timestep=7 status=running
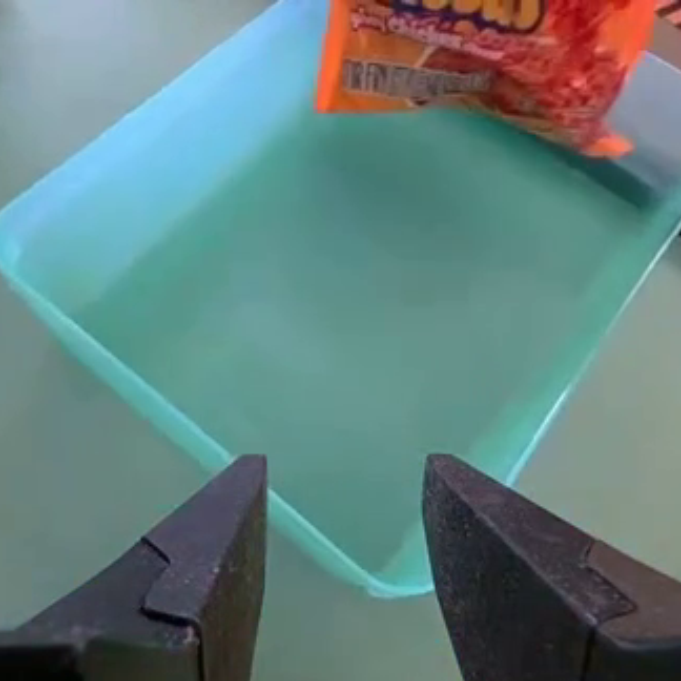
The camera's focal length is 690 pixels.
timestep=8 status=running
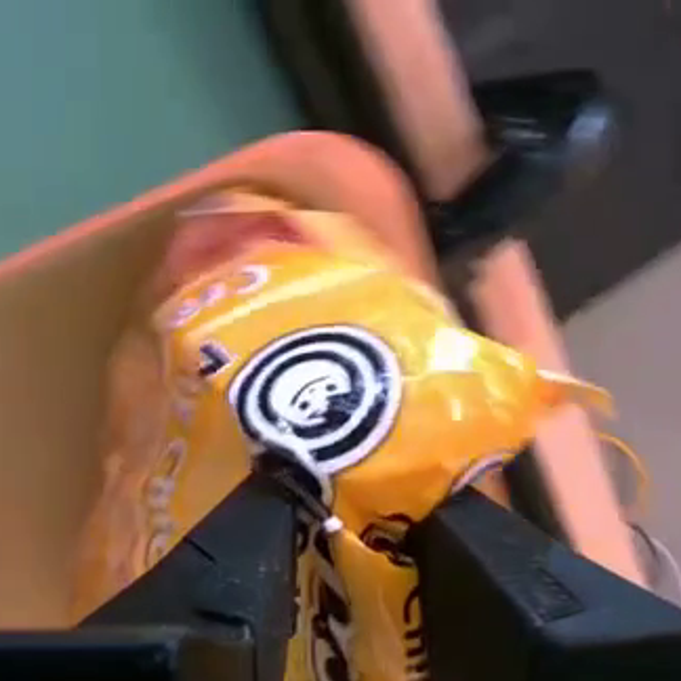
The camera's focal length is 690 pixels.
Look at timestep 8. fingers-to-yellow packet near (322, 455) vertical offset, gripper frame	Up: 0.016 meters.
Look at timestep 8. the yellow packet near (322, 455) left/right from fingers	Left: 0.007 meters.
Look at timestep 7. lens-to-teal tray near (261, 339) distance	0.290 meters.
